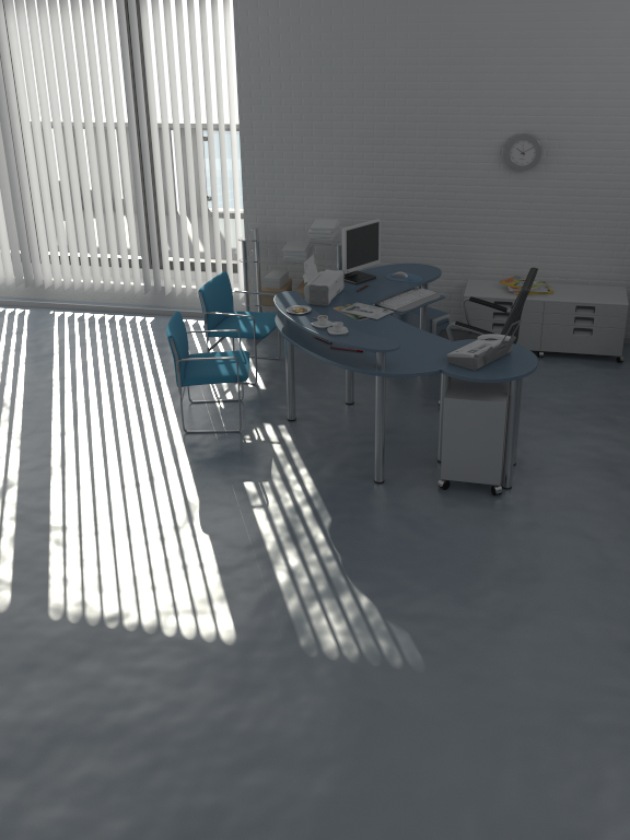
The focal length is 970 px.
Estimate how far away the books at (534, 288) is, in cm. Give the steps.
Opposite edges: (507, 287), (550, 287)
Physical size ≈ 34.5 cm
Size in pixels = 550 - 507 = 43 px
Distance = focal length * physical size / size in pixels = 970 * 34.5 / 43 = 778.3 cm
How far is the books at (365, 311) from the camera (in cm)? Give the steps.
Opposite edges: (339, 309), (391, 313)
Physical size ≈ 34.9 cm
Size in pixels = sqrt((391 - 339)^2 + (313 - 309)^2) = 52 px
Distance = focal length * physical size / size in pixels = 970 * 34.9 / 52 = 651.0 cm
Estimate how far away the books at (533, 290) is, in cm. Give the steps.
Opposite edges: (508, 288), (552, 288)
Physical size ≈ 34.3 cm
Size in pixels = 552 - 508 = 44 px
Distance = focal length * physical size / size in pixels = 970 * 34.3 / 44 = 756.2 cm
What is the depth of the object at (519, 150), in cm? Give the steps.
Opposite edges: (502, 152), (542, 152)
Physical size ≈ 30.6 cm
Size in pixels = 542 - 502 = 40 px
Distance = focal length * physical size / size in pixels = 970 * 30.6 / 40 = 742.0 cm
